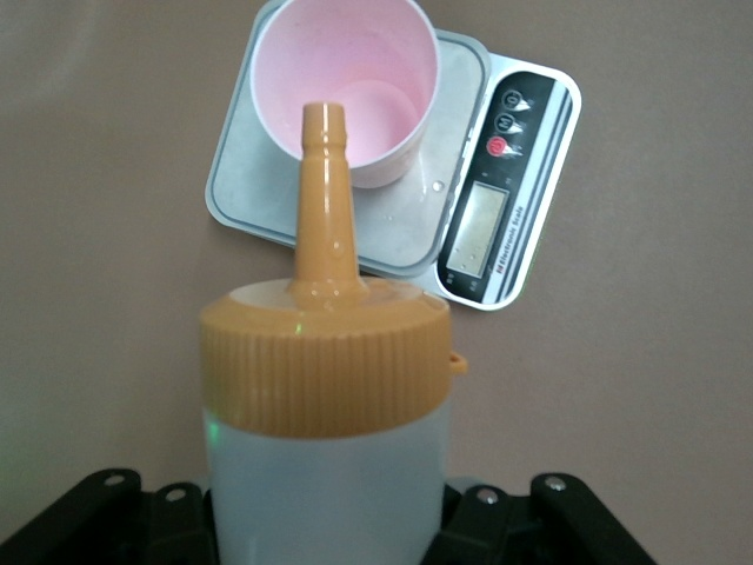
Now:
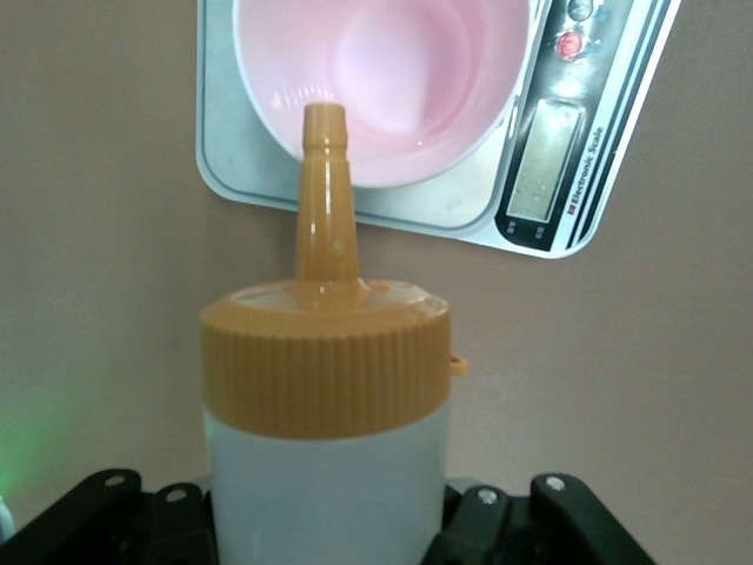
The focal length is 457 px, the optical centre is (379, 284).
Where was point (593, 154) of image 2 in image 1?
[516, 226]
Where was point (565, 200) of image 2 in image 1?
[494, 261]
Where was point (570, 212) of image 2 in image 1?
[498, 271]
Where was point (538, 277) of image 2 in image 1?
[475, 334]
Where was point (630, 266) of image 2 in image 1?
[554, 333]
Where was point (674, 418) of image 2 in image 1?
[605, 496]
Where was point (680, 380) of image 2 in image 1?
[607, 454]
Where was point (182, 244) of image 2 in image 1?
[174, 272]
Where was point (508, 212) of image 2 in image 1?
[448, 265]
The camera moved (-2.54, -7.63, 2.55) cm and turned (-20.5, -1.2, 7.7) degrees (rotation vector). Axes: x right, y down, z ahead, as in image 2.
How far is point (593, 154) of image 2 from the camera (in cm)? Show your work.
Match in image 1: (516, 226)
Lens distortion: small
Without the rotation = (516, 226) rotated by (20.5, 1.2, -7.7) degrees = (523, 21)
Disparity in y = 21 - 154 = -133 px
Pixels from centre = 21 - 284 = -263 px
Depth = (focal length × move down - pixels from centre × move ahead) / disparity = (457 × (-7.63) - (-263) × 2.55) / (-133) = (-3486.91 - (-670.65)) / (-133) = -2816.26 / (-133) = 21.2 cm
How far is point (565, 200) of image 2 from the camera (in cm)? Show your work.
Match in image 1: (494, 261)
Lens distortion: small
Without the rotation = (494, 261) rotated by (20.5, 1.2, -7.7) degrees = (499, 68)
Disparity in y = 68 - 200 = -132 px
Pixels from centre = 68 - 284 = -216 px
Depth = (focal length × move down - pixels from centre × move ahead) / disparity = (457 × (-7.63) - (-216) × 2.55) / (-132) = (-3486.91 - (-550.8)) / (-132) = -2936.11 / (-132) = 22.2 cm
